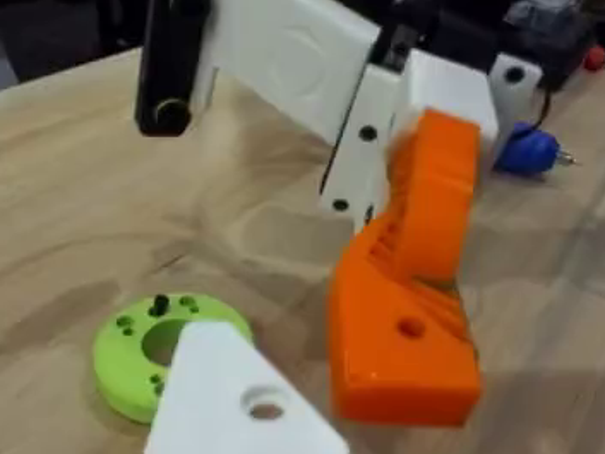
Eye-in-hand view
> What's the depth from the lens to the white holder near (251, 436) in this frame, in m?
0.13
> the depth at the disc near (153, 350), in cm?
37
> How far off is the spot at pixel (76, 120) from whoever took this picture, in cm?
61
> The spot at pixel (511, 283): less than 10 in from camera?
Nope
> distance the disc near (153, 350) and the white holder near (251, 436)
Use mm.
256
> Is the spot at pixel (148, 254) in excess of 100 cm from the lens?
Nope
